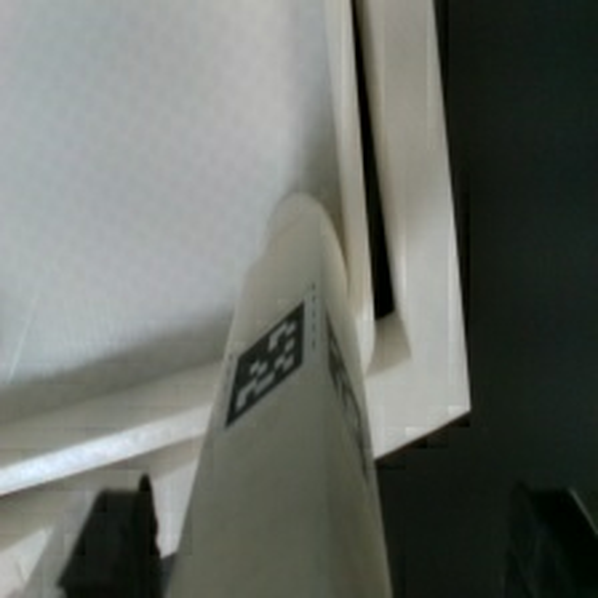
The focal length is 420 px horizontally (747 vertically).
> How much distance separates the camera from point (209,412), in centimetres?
approximately 17 cm
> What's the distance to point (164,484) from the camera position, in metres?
approximately 0.17 m
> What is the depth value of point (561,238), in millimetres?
approximately 182 mm
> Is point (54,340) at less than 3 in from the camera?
no
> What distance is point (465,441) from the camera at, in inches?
approximately 8 in
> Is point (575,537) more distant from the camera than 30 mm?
yes
